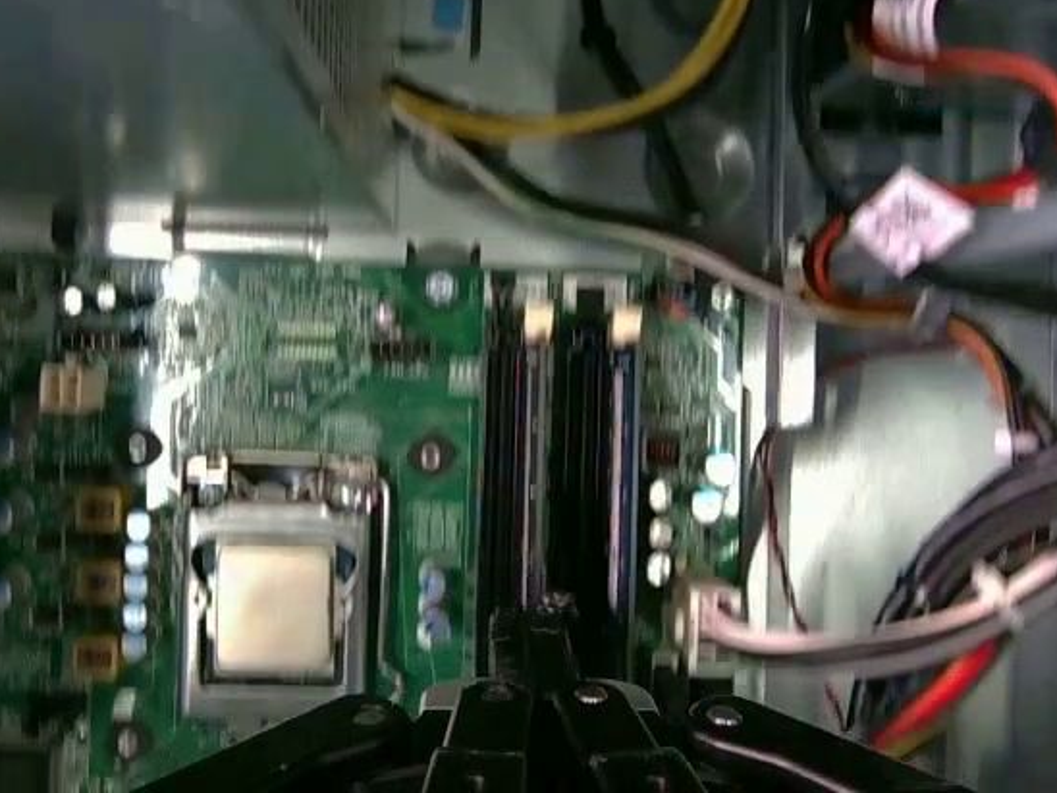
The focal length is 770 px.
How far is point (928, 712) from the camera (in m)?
0.145
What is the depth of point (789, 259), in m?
0.205
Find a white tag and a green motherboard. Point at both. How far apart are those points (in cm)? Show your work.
White tag: pixel (911, 222), depth ≈ 12.7 cm
Green motherboard: pixel (126, 454), depth ≈ 19.5 cm
Difference across the image ≈ 17.0 cm
Depth difference = 19.5 - 12.7 = 6.8 cm
Total distance = √(difference across the image² + depth difference²) = √(17.0² + 6.8²) = 18.3 cm
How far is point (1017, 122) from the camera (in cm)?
20.7
